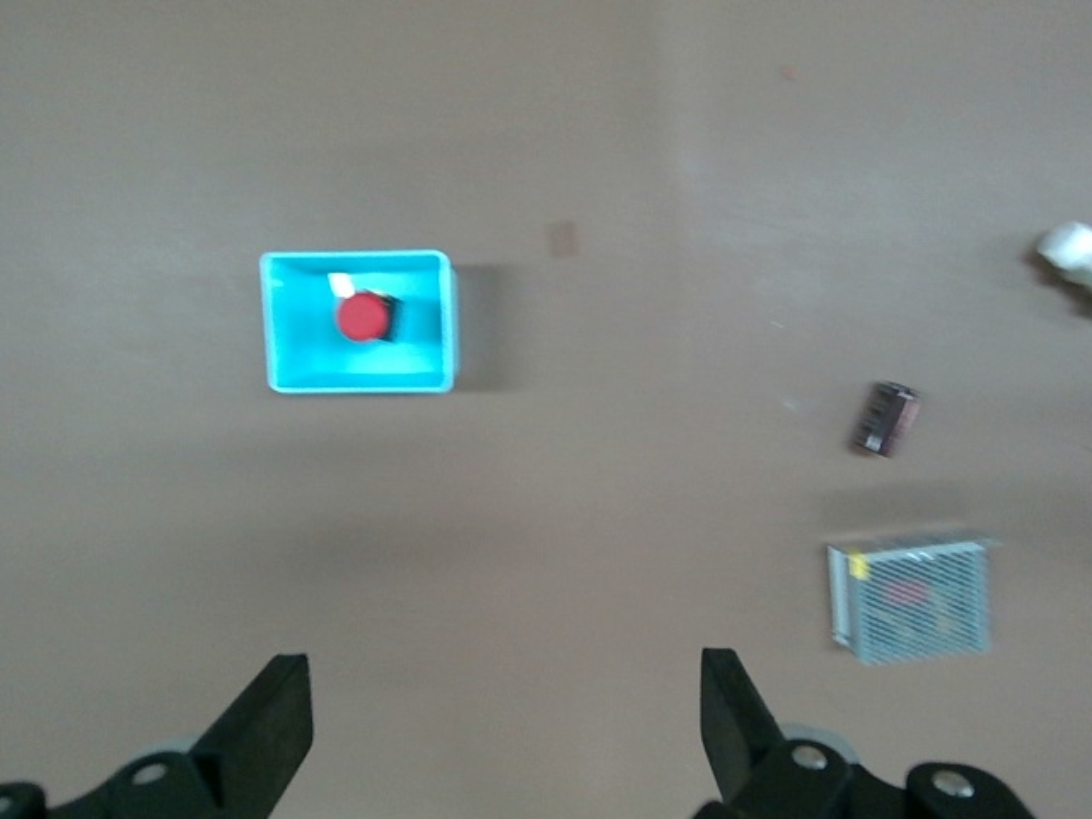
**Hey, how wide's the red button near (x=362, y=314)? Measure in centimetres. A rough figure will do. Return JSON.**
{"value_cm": 4}

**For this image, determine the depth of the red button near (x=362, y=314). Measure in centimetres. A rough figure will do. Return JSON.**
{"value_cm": 50}

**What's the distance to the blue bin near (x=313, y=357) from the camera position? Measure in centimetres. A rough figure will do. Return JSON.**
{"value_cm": 58}

